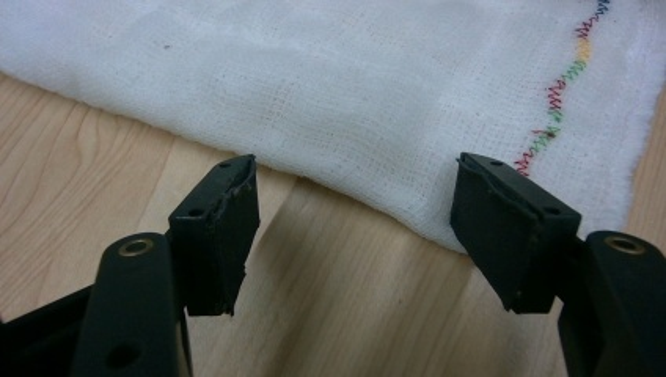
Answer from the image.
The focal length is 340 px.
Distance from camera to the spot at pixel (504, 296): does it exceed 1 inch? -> yes
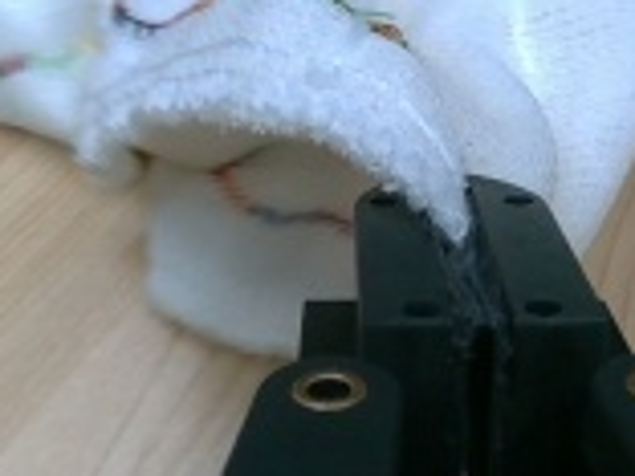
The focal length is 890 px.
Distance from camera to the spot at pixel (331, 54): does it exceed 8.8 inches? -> no
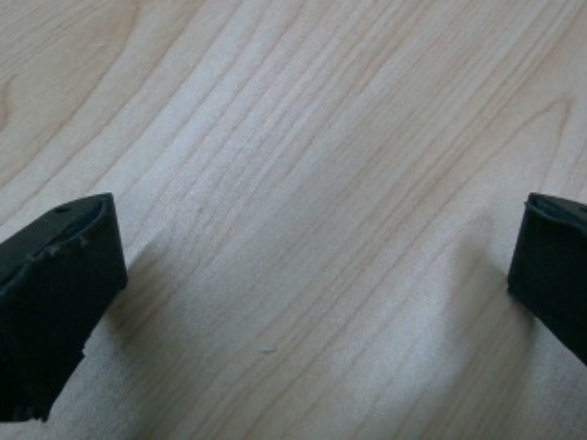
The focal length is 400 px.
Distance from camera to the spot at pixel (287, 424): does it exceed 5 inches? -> no
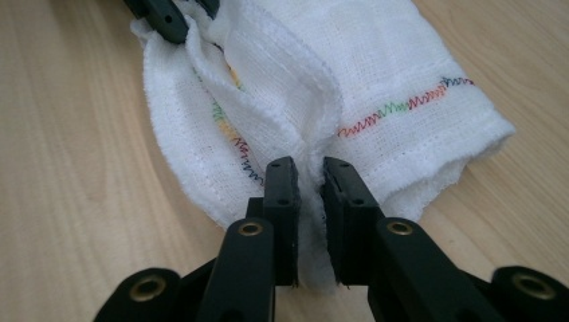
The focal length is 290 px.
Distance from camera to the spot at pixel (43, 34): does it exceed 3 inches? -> yes
